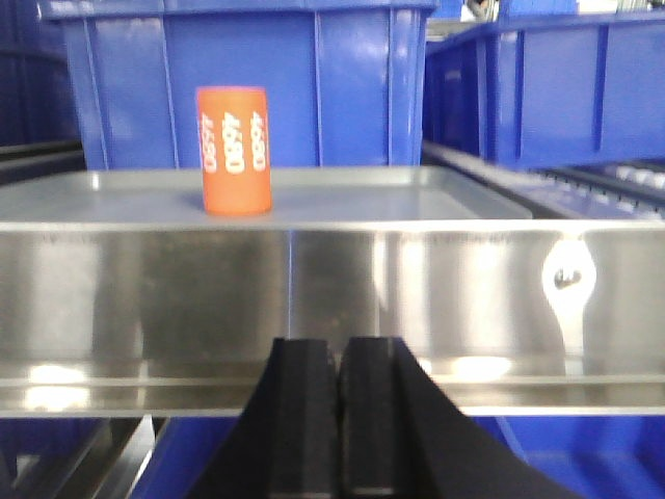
Seen from the camera, pixel (57, 142) lies at a depth of 81.6 centimetres.
Seen from the camera, pixel (484, 178) lies at a depth of 40.5 centimetres.
Seen from the camera, pixel (524, 94) lies at a depth of 61.1 centimetres.
